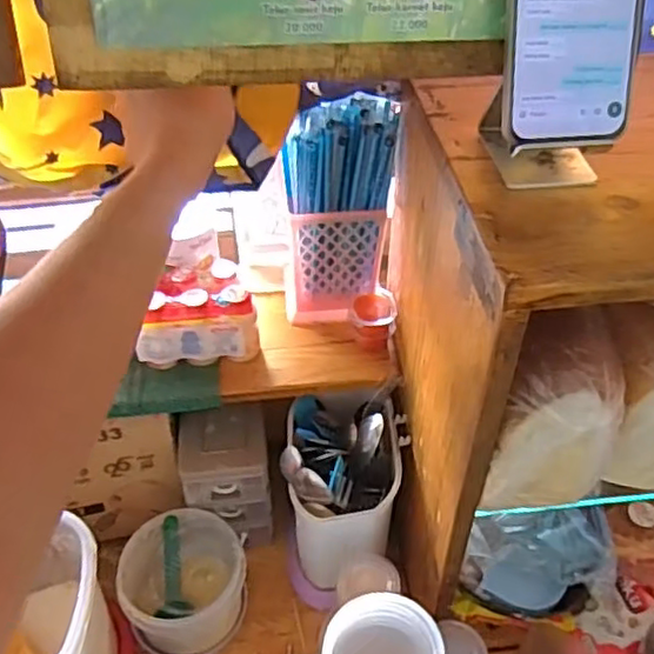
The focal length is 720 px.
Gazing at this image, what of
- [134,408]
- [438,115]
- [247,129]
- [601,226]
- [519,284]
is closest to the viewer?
[519,284]

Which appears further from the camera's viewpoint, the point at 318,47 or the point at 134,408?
the point at 134,408

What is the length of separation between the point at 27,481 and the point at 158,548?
16.85 inches

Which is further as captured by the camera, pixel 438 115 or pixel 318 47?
pixel 438 115

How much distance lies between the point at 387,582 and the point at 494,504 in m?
0.162

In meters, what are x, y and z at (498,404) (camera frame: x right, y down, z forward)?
(0.110, 0.049, 0.457)

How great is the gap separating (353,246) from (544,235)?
1.022 feet

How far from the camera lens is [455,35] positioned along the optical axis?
428 millimetres

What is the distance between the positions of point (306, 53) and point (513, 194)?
6.16 inches

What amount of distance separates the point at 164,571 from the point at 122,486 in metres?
0.100

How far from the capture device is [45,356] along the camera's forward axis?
1.207 feet

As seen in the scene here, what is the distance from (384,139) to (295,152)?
79mm

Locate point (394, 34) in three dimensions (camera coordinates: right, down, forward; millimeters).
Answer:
(41, -177, 424)

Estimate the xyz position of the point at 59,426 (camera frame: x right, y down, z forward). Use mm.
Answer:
(-133, 49, 366)

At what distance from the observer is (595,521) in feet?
2.179

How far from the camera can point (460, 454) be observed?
52.3 cm

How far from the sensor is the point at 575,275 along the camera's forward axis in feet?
1.295

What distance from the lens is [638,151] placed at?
49.4cm

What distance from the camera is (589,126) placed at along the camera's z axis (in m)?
0.431

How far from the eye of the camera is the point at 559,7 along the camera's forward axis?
403mm

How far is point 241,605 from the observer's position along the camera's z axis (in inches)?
30.72

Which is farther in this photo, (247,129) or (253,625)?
(253,625)

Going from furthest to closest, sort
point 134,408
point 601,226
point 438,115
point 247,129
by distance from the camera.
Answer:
point 134,408
point 247,129
point 438,115
point 601,226
